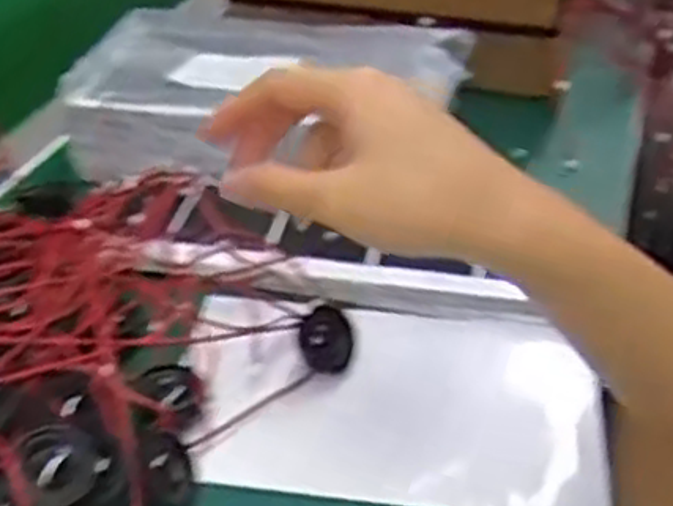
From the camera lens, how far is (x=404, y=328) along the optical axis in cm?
48.4

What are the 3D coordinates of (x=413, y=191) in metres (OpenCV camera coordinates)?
(0.025, -0.020, 0.335)

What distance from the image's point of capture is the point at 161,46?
61.8cm

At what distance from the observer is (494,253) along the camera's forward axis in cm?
34.3

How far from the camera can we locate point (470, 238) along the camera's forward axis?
1.121ft

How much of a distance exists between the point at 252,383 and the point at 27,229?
12.3cm

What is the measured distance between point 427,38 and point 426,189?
26.8cm

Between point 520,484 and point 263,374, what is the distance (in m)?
0.116

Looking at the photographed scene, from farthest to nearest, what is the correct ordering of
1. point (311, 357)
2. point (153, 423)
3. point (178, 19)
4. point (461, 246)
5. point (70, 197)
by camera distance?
point (178, 19) > point (70, 197) > point (311, 357) > point (153, 423) > point (461, 246)

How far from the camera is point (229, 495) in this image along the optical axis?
38.8cm

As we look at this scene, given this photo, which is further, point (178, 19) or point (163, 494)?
point (178, 19)

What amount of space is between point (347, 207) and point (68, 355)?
5.43 inches

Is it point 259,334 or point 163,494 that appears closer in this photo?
point 163,494

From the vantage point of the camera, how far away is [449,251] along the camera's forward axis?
34.8cm

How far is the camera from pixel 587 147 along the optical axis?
2.297 feet

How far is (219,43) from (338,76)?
0.298 m

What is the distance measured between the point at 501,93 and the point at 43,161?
30.3cm

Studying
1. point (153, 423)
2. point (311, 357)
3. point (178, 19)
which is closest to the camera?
point (153, 423)

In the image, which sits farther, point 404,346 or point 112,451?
point 404,346

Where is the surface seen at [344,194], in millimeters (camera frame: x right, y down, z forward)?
(3, -20, 341)

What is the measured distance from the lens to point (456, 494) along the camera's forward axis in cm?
39.2

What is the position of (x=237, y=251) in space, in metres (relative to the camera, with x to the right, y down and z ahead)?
(-0.049, -0.001, 0.488)

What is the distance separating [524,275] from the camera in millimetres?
345
